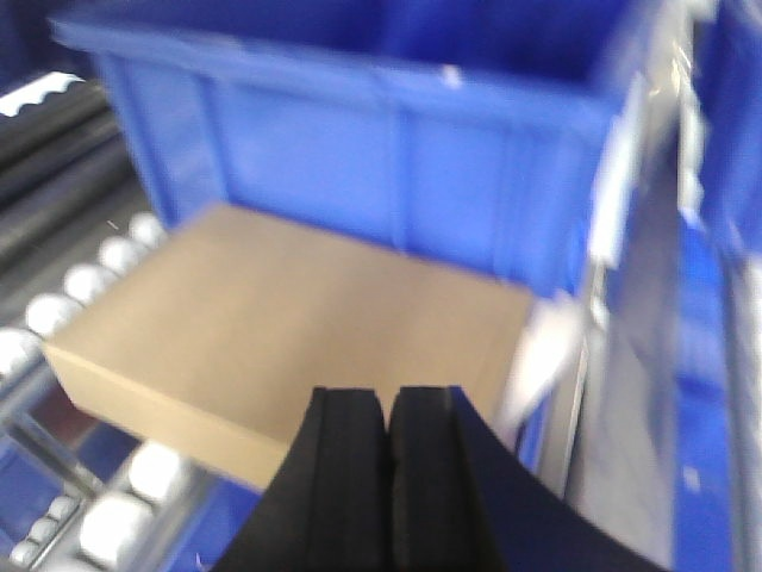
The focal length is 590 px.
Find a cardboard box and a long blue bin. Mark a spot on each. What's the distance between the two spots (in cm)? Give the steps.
Cardboard box: pixel (205, 352), depth ≈ 30.2 cm
Long blue bin: pixel (435, 130), depth ≈ 31.5 cm
Offset across the image ≈ 16.6 cm
Depth offset = 31.5 − 30.2 = 1.3 cm
Distance = √(offset across the image² + depth offset²) = √(16.6² + 1.3²) = 16.7 cm
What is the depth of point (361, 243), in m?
0.37
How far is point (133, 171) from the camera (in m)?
0.57
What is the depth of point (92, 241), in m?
0.49
